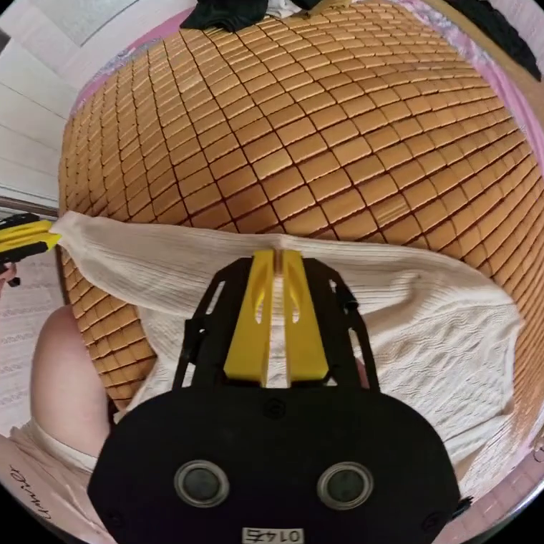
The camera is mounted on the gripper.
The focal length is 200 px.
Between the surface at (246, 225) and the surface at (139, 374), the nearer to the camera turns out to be the surface at (246, 225).
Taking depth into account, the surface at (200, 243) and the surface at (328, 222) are 0.138 metres apart.
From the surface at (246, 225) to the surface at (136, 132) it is 0.253 metres.
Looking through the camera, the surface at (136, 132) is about 0.227 metres away.
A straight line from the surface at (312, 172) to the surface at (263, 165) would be 0.055 metres long.
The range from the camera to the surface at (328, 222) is 0.200 metres.
